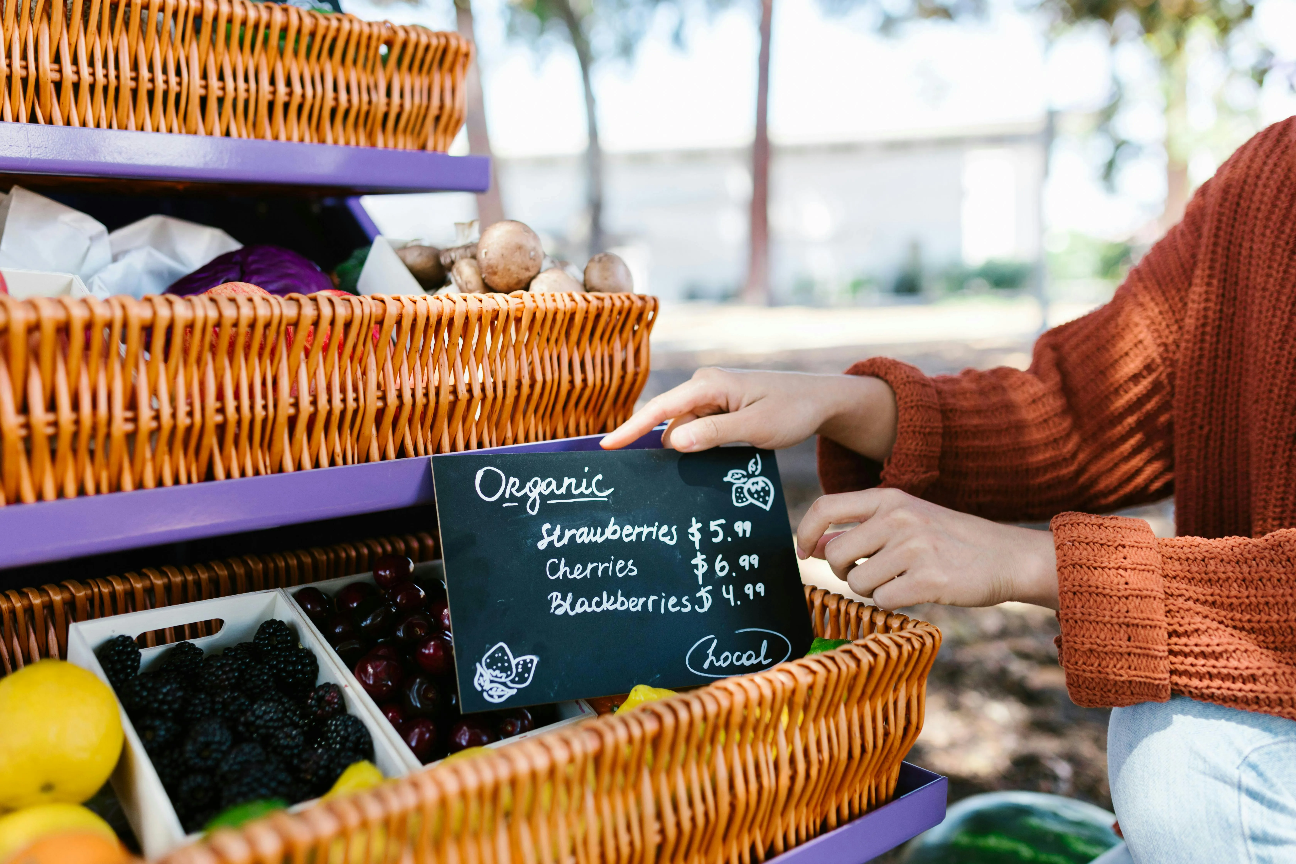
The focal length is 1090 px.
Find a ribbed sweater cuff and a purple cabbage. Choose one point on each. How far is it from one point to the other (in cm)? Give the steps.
Ribbed sweater cuff: pixel (1111, 609), depth ≈ 72.7 cm
Purple cabbage: pixel (257, 272), depth ≈ 81.9 cm
Difference in the image plane ≈ 64.8 cm
Depth difference = 81.9 − 72.7 = 9.2 cm
Distance = √(difference in the image plane² + depth difference²) = √(64.8² + 9.2²) = 65.4 cm
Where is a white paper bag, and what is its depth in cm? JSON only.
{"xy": [157, 255], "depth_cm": 86.3}
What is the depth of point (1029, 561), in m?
0.772
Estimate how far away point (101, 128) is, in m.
0.700
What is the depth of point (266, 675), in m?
0.711
